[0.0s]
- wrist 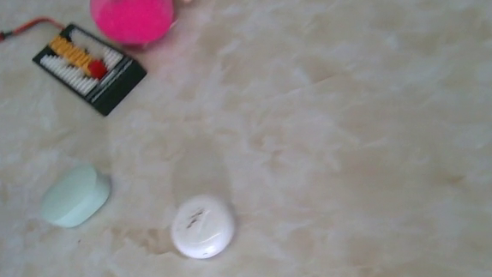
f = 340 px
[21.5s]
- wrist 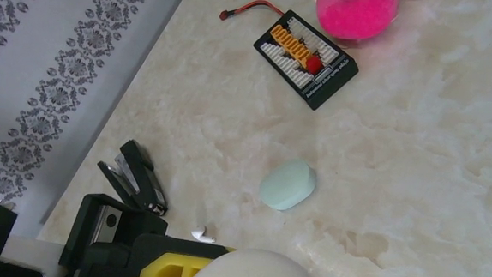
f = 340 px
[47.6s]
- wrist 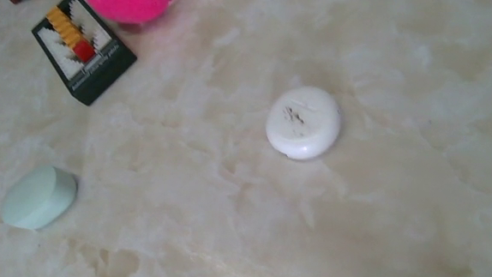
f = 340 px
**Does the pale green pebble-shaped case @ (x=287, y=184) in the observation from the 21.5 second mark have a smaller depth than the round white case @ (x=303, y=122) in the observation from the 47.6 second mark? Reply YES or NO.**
NO

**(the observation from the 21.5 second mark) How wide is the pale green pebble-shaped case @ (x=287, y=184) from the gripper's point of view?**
~0.043 metres

